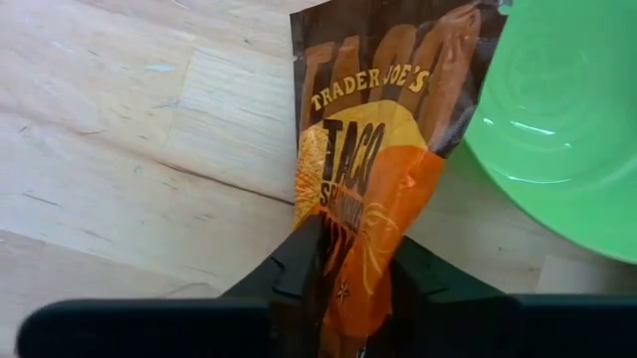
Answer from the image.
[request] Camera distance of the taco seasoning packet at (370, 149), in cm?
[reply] About 8.3cm from the camera.
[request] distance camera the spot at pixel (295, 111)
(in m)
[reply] It's 0.123m away.
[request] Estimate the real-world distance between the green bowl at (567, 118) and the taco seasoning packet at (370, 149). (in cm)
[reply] ~9.1cm
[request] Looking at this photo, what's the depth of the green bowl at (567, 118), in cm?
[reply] It's 12.1cm away.
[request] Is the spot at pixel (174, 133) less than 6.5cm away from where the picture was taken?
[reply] no
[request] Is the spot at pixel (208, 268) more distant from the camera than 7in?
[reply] no
